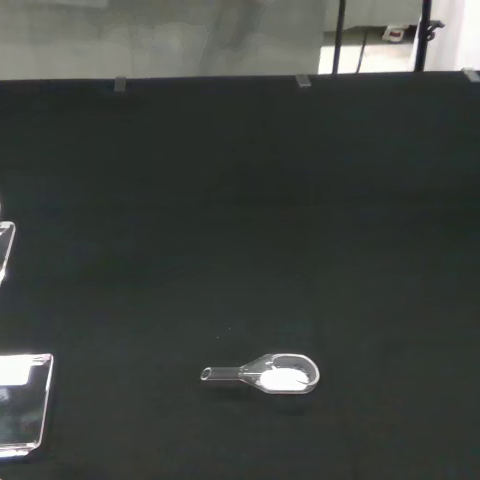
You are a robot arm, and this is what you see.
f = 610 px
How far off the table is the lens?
Approx. 0.472 m
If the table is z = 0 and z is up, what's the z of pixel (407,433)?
Approx. 0.000 m
